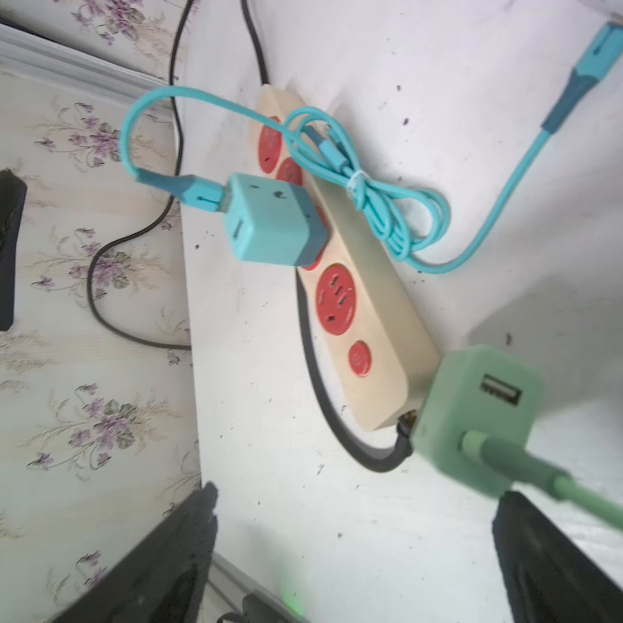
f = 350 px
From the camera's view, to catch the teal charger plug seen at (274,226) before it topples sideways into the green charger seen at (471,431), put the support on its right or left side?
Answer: right
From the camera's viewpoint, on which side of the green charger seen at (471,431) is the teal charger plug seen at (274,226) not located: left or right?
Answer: right
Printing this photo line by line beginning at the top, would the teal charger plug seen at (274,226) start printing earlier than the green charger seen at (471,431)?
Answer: yes
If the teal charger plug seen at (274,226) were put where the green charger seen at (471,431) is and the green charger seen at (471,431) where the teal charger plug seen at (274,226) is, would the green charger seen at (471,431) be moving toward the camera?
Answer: no
